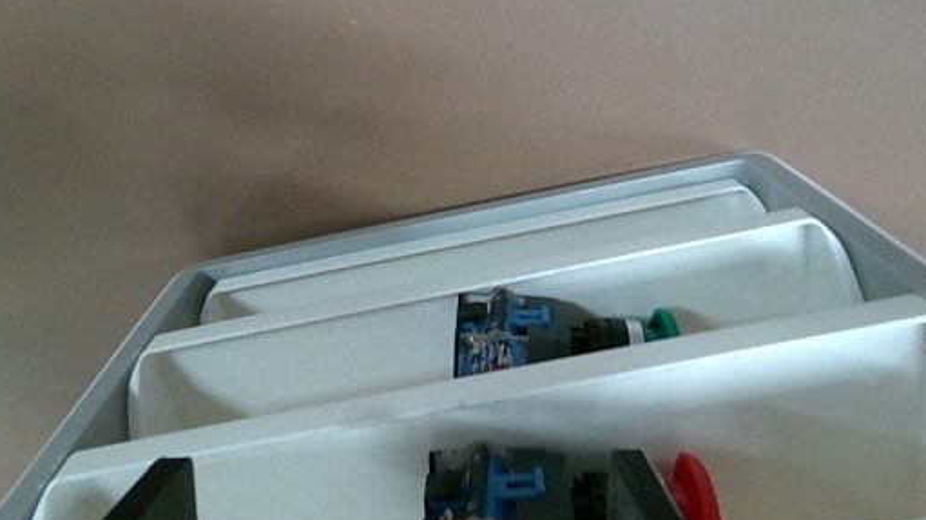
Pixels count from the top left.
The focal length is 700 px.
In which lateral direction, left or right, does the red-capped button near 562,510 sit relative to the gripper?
right
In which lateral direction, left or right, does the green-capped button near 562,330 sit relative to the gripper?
right
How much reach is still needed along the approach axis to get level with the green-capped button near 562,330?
7.1 centimetres
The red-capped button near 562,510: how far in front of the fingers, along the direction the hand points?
1.0 centimetres
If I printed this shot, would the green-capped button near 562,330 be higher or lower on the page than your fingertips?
higher
